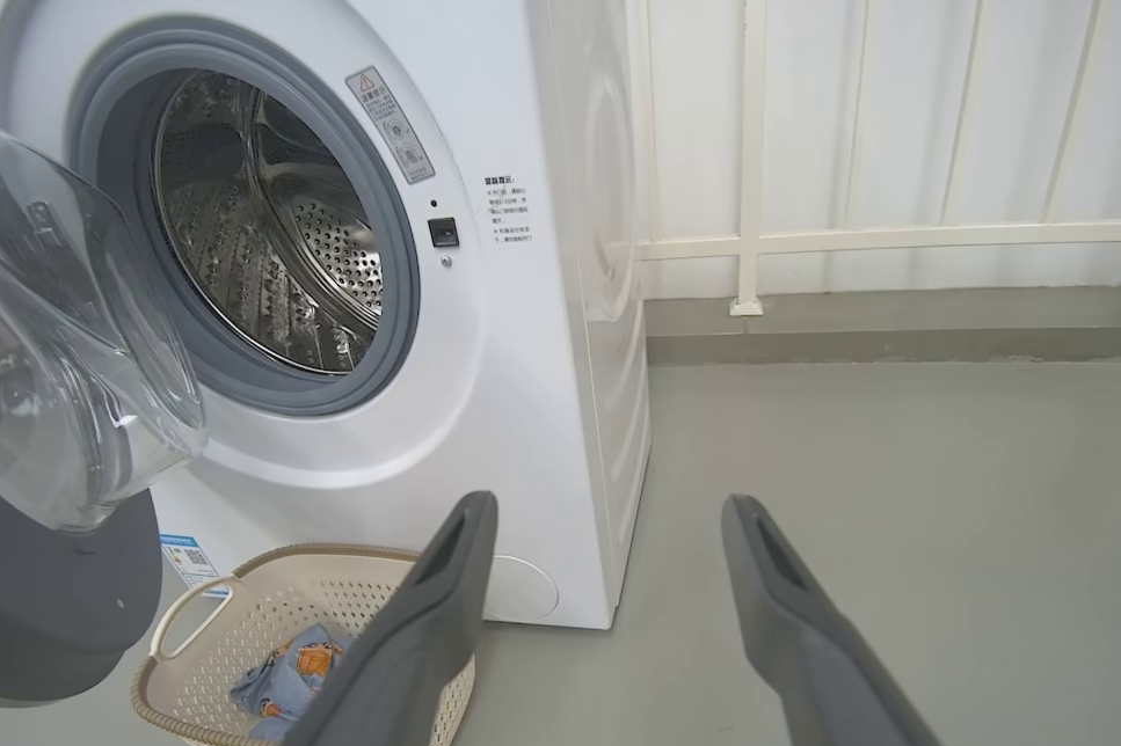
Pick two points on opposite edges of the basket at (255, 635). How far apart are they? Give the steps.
Physical span ≈ 21.2 cm
Edges: (180, 737), (322, 545)
Span in pixels = √((322 − 180)² + (737 − 545)²) = 239 px
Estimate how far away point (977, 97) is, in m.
0.939
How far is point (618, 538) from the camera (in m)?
0.632
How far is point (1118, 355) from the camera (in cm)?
98.7
